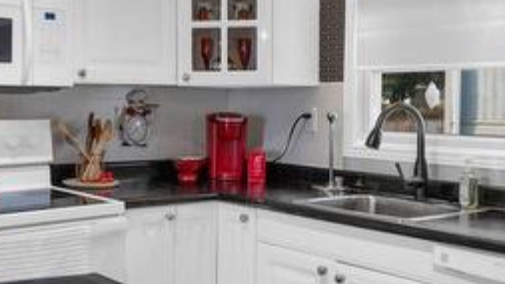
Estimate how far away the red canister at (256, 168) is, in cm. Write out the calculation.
Opposite edges: (256, 149), (255, 186)
Real size ~ 19.6 cm
Size in the image = sqrt((256 - 255)**2 + (186 - 149)**2) = 37 px
Focal length ~ 650 px
Distance = focal length * real size / size in the image = 650 * 19.6 / 37 = 344.3 cm
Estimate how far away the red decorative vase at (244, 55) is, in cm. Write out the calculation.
Opposite edges: (244, 38), (244, 69)
Real size ~ 16.2 cm
Size in the image = 69 - 38 = 31 px
Distance = focal length * real size / size in the image = 650 * 16.2 / 31 = 339.7 cm
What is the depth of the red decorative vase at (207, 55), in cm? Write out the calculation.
Opposite edges: (206, 36), (207, 70)
Real size ~ 17.5 cm
Size in the image = sqrt((207 - 206)**2 + (70 - 36)**2) = 34 px
Distance = focal length * real size / size in the image = 650 * 17.5 / 34 = 334.6 cm
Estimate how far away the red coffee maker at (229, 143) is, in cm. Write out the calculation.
Opposite edges: (227, 112), (227, 183)
Real size ~ 38.7 cm
Size in the image = 183 - 112 = 71 px
Distance = focal length * real size / size in the image = 650 * 38.7 / 71 = 354.3 cm
